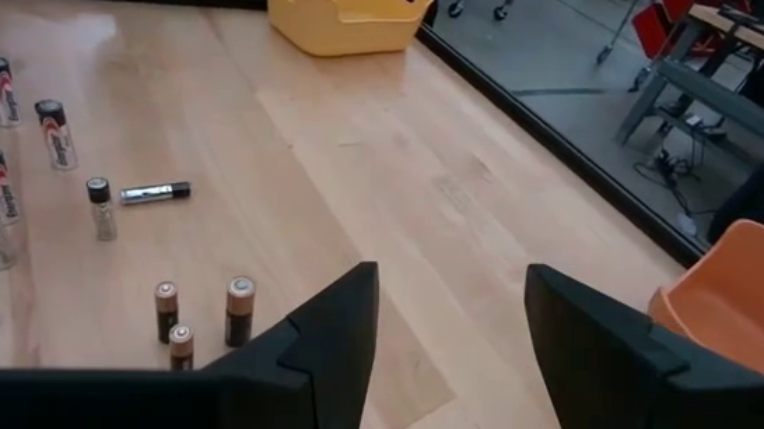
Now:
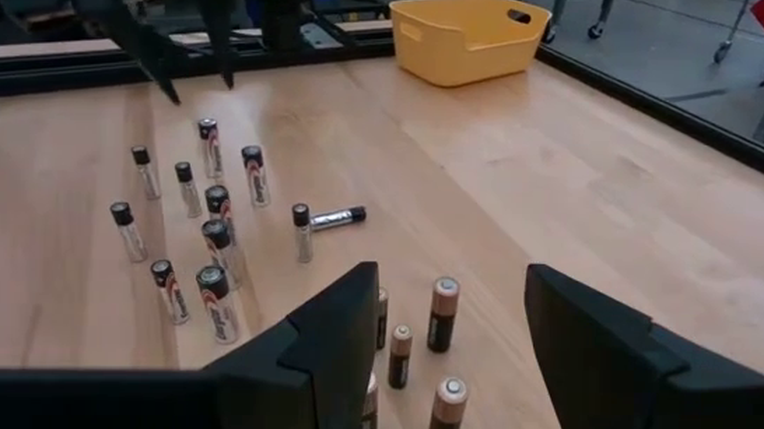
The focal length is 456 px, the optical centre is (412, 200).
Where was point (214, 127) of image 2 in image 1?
[6, 69]
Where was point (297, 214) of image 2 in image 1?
[92, 190]
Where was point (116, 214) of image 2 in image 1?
out of view
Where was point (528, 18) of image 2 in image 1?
out of view
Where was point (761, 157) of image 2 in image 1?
[589, 170]
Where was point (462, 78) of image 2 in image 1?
[334, 50]
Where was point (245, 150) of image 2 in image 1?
[40, 104]
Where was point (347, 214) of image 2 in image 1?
[167, 189]
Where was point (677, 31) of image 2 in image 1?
[571, 27]
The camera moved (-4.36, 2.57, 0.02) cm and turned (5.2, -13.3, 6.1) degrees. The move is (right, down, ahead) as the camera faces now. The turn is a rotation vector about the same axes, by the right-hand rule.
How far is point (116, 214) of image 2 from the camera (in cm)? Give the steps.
Same point in image 1: out of view, so can't triangulate
Estimated depth ~ 27.7 cm
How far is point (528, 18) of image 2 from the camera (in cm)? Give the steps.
Same point in image 1: out of view, so can't triangulate
Estimated depth ~ 65.5 cm
